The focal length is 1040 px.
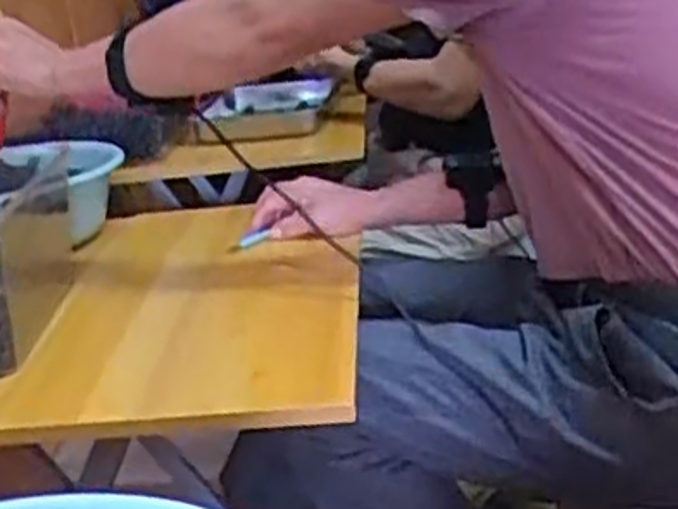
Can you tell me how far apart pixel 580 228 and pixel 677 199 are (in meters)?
0.082

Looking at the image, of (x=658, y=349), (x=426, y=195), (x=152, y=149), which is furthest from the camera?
(x=152, y=149)

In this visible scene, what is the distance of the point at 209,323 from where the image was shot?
108.1 centimetres

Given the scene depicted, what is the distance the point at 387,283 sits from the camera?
1.127 meters

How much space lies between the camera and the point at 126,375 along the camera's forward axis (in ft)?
3.787

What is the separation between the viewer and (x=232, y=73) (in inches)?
36.86

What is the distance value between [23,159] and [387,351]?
504 mm

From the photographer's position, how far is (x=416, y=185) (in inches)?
45.07

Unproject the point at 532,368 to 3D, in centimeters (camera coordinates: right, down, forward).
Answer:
(16.9, 10.0, 92.3)

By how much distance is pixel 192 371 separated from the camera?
1.150 m

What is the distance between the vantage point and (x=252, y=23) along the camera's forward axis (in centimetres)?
85.2

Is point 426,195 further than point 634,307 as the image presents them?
Yes

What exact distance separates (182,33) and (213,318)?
330 mm

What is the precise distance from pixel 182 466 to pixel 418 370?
395 mm

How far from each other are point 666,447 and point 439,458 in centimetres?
21.0

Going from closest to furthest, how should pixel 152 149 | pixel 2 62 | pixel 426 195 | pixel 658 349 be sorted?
pixel 658 349, pixel 2 62, pixel 426 195, pixel 152 149

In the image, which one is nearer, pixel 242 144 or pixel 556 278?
pixel 556 278

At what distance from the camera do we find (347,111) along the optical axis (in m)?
1.665

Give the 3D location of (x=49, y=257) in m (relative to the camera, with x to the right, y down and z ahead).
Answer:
(-0.331, 0.004, 1.170)

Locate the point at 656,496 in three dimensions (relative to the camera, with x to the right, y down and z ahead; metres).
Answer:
(0.289, 0.221, 0.964)

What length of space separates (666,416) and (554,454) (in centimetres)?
10.3

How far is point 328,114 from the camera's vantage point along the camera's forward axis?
1693mm

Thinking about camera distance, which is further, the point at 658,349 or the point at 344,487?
the point at 344,487
